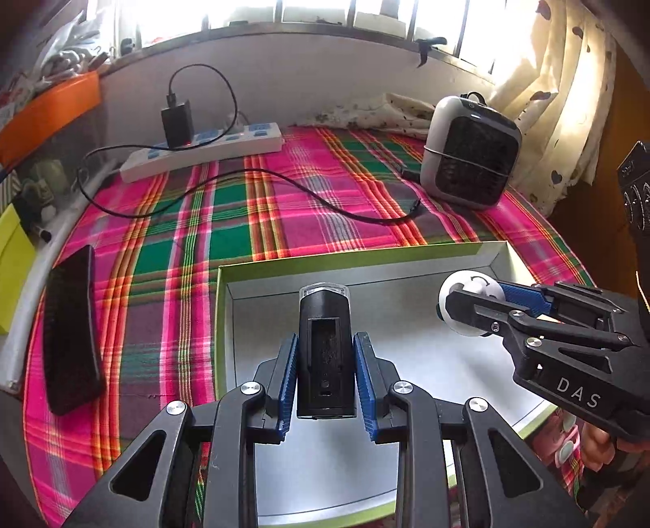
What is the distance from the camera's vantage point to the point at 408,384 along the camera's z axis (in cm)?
7.9

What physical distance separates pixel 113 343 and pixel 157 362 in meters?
0.048

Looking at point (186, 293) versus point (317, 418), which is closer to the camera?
point (317, 418)

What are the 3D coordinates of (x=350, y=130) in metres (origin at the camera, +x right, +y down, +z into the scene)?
(0.048, -0.272, 0.411)

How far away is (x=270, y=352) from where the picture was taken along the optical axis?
0.146 metres

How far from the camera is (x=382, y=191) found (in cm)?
27.4

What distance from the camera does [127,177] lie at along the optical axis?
10.31 inches

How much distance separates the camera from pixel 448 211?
0.266 meters

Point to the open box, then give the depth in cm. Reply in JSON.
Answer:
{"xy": [366, 260], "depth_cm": 16.3}

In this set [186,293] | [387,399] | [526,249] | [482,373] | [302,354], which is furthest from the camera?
[526,249]

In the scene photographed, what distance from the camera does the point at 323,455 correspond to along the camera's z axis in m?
0.110

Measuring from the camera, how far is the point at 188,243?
0.198 metres

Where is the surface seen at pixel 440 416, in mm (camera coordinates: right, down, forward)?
(38, 45, 66)

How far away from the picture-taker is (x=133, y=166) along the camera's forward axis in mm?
257

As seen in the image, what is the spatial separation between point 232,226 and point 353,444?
196 mm

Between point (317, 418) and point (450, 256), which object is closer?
point (317, 418)

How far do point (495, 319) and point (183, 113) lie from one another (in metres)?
0.399
